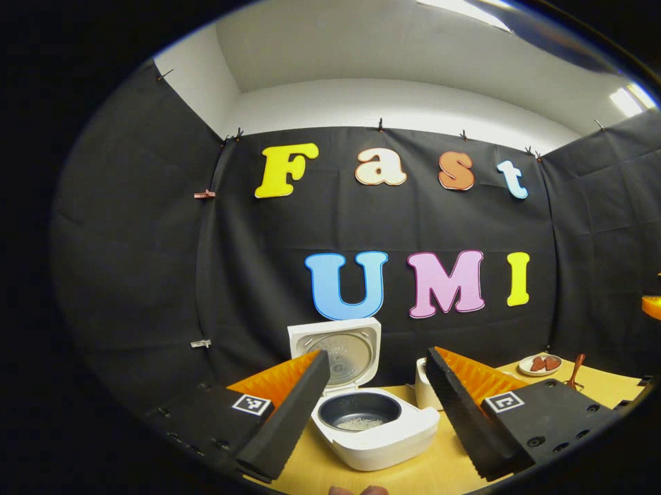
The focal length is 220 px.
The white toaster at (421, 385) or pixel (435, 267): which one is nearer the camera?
Should be the white toaster at (421, 385).

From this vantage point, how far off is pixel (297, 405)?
Around 8.2 cm.

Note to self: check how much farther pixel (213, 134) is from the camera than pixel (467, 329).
15.9 cm farther.

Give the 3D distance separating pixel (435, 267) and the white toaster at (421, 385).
Best guess: 54.0 cm.

